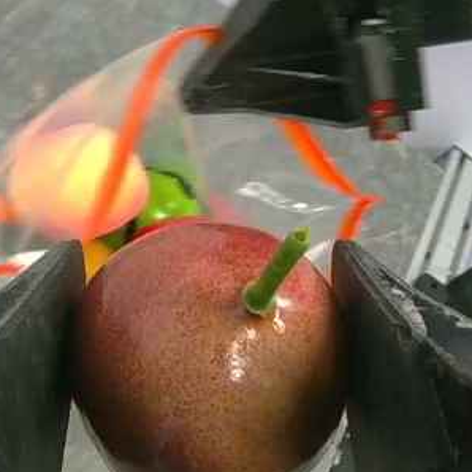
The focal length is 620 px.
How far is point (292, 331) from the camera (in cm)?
10.8
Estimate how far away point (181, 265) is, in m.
0.114
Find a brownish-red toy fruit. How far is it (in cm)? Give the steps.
Pixel: (211, 342)
Endpoints: (73, 371), (346, 371)
Span in the image = 346 − 73 = 273 px
Physical span ≈ 5.0 cm
Depth = focal length × physical span ÷ span in the image = 620 × 5.0 ÷ 273 = 11.4 cm
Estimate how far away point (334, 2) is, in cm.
19.5
